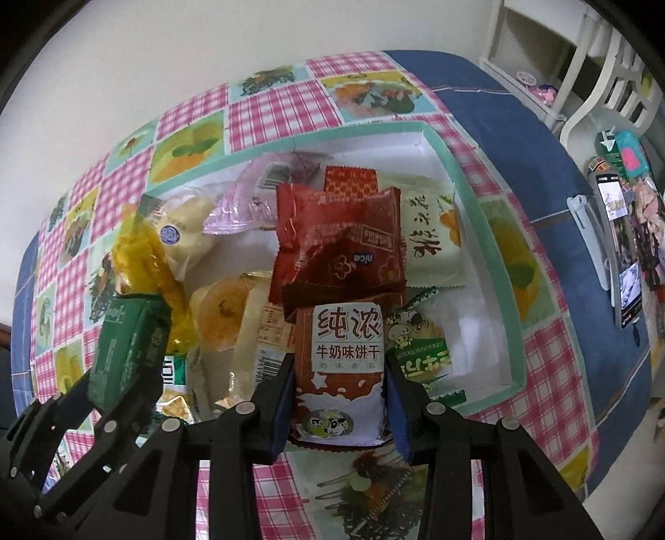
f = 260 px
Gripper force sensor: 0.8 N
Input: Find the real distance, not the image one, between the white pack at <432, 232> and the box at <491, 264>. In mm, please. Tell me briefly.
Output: distance from the white pack at <432, 232> to the box at <491, 264> is roughly 48 millimetres
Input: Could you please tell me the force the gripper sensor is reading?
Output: 0.8 N
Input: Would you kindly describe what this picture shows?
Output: A black gripper holds a brown-and-white snack pack above a green-rimmed box of assorted packaged snacks on a table with a pink checked tablecloth.
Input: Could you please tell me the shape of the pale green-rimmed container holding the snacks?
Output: Rectangular with rounded corners
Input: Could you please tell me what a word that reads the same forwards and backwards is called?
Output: A palindrome
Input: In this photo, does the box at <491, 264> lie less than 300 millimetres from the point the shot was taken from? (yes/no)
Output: yes
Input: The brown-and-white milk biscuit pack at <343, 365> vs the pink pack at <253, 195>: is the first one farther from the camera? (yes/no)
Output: no
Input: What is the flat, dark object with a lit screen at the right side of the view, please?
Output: A smartphone
